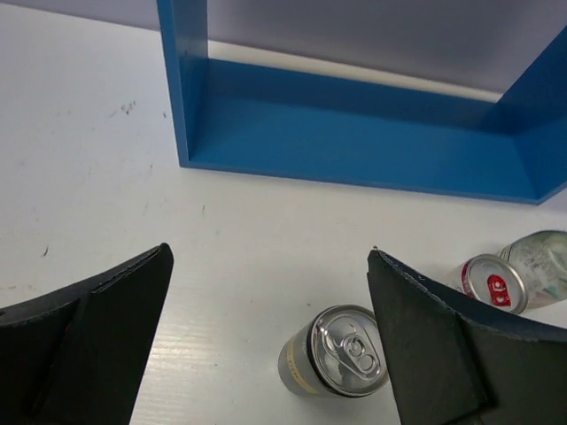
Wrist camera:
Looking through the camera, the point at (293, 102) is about 50.5 cm away.
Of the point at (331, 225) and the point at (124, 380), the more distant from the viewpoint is the point at (331, 225).
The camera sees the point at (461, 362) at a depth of 7.2 cm.
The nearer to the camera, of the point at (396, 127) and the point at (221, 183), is the point at (221, 183).
